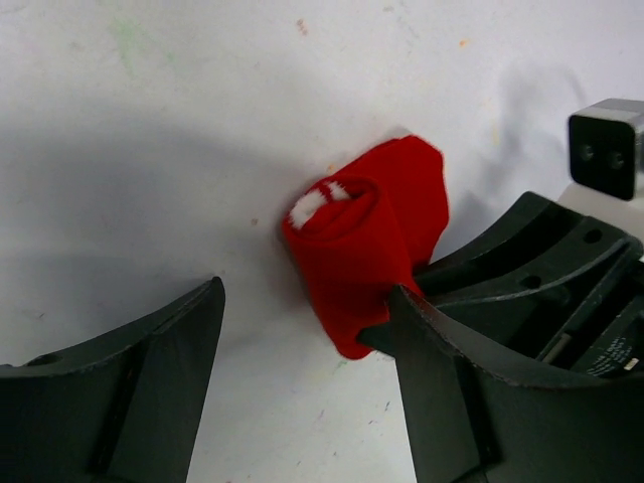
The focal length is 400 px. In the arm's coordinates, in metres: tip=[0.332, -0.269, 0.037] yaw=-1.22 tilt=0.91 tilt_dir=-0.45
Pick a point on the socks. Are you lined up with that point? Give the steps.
Socks: pixel (366, 242)
Where the gripper would land if it went straight down: (265, 272)
Gap right in the picture ≈ 0.025 m
Gap up in the picture ≈ 0.016 m
Picture right, in the arm's axes = (cos(yaw), sin(yaw)) = (cos(-1.22), sin(-1.22)) = (0.344, -0.939)
Picture up, in the arm's axes = (-sin(yaw), cos(yaw)) = (0.939, 0.344)
Move = gap right · picture right + gap up · picture up = 0.025 · (0.344, -0.939) + 0.016 · (0.939, 0.344) = (0.024, -0.018) m
Goal = tip + move = (0.332, -0.269) + (0.024, -0.018) = (0.356, -0.287) m
Length of the move = √(0.024² + (-0.018)²) = 0.030 m
Lined up (within 0.02 m)? 0.030 ≥ 0.02, so no
